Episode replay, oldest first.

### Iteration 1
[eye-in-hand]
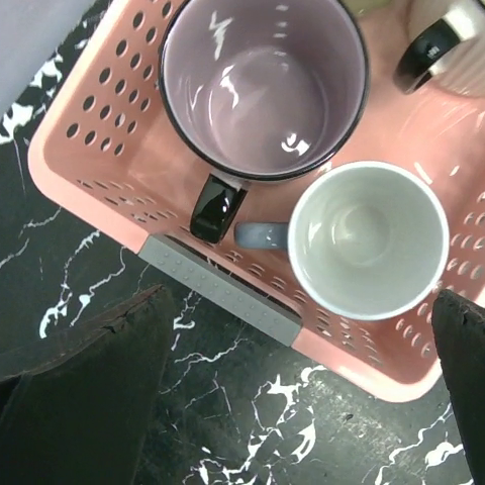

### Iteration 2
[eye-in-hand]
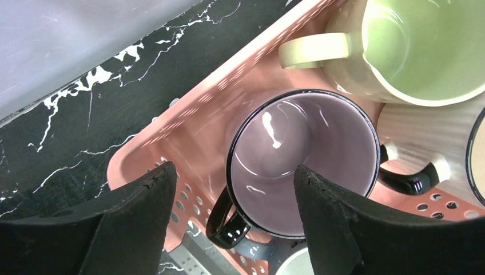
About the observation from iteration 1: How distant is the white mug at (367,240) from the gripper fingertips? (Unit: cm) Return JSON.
{"answer_cm": 12.3}
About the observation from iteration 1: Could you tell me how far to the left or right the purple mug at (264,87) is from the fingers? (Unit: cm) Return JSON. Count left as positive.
{"left_cm": 2.4}
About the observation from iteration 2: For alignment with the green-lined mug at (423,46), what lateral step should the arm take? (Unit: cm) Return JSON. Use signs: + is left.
{"left_cm": -14.5}
